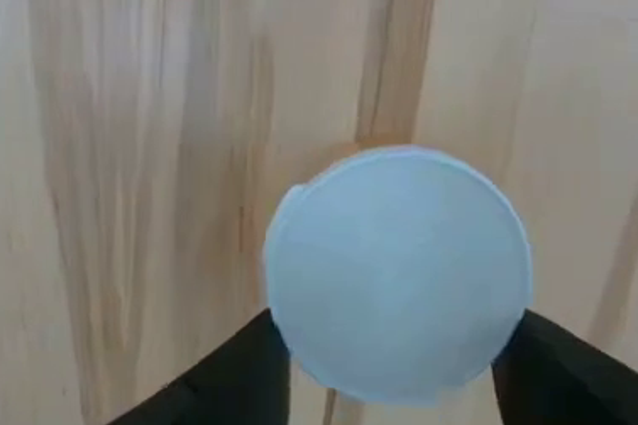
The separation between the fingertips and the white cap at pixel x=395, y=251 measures 25 mm.
